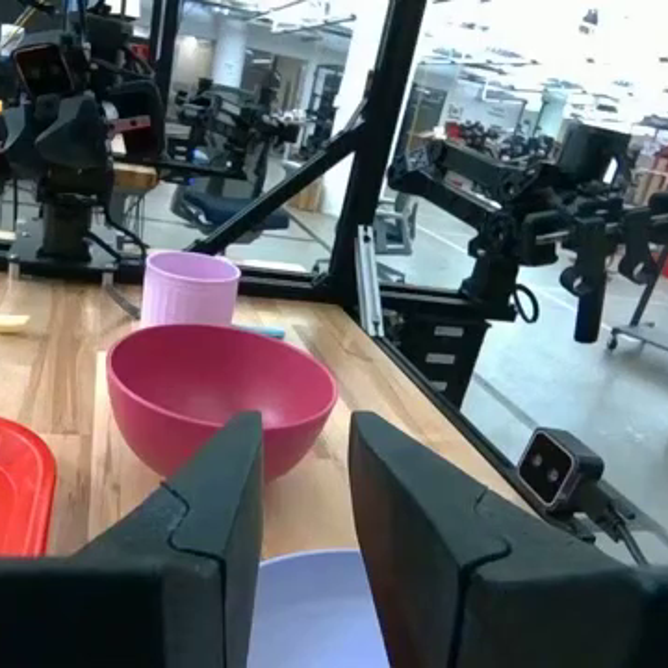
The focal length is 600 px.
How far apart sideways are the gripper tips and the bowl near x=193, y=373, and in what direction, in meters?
0.060 m left.
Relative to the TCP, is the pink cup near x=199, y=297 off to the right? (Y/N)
N.
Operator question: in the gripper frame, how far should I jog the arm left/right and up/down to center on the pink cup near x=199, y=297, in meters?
0.063 m left, then 0.091 m down.
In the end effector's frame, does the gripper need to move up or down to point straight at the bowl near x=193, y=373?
Down.
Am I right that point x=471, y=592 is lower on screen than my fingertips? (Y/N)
Y.
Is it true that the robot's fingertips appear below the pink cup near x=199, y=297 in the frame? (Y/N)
Y.
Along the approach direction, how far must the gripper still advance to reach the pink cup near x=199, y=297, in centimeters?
41.3 cm.
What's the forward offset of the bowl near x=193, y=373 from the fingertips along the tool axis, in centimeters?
32.2 cm.
